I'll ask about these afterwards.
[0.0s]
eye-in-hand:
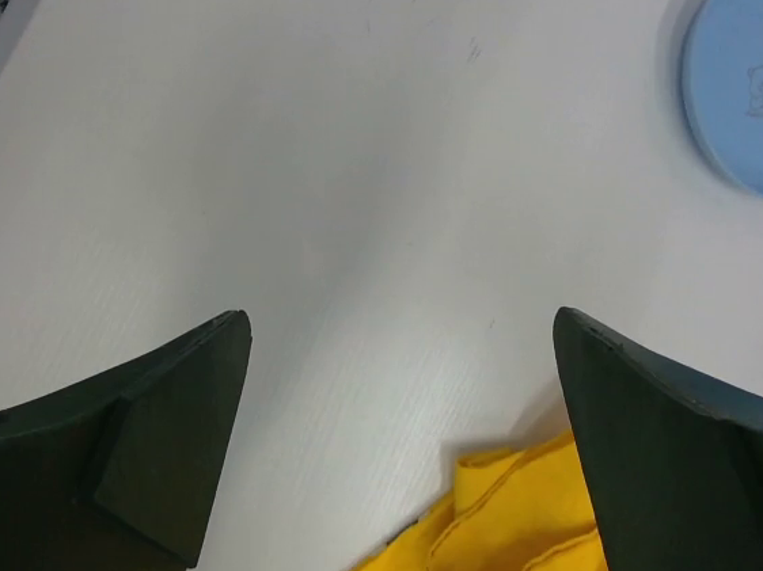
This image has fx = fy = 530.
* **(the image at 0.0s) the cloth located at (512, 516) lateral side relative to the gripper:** Right.
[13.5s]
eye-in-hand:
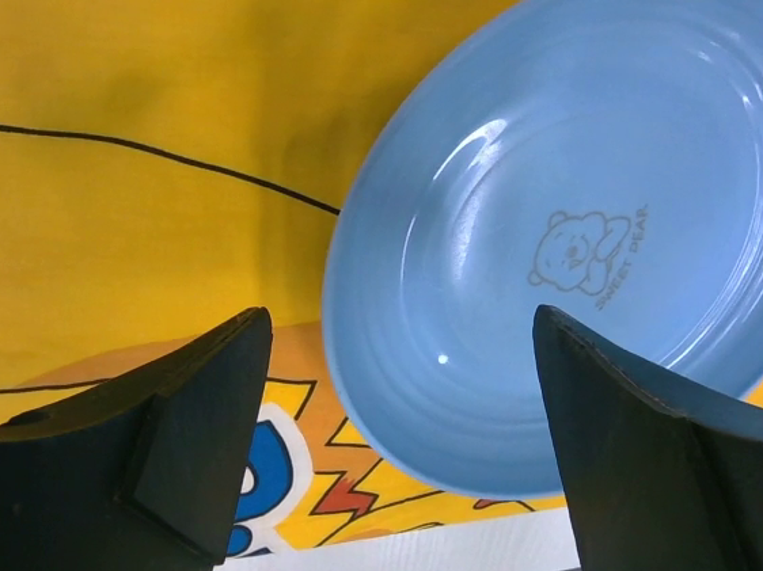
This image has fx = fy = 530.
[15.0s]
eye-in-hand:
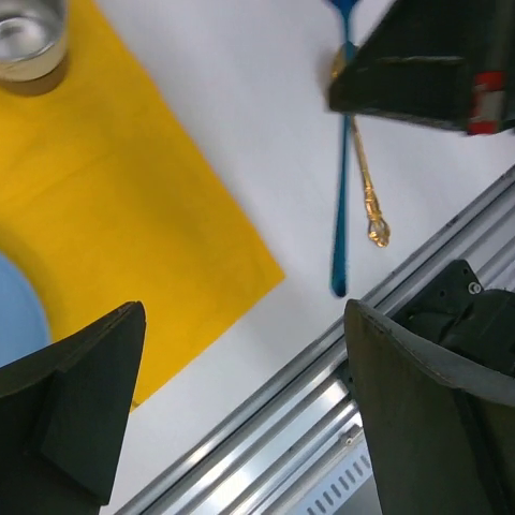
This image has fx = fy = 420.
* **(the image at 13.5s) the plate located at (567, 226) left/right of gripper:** Right.
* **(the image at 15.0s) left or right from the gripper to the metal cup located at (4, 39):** Left.
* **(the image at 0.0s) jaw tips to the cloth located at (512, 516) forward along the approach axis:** 0.016 m.
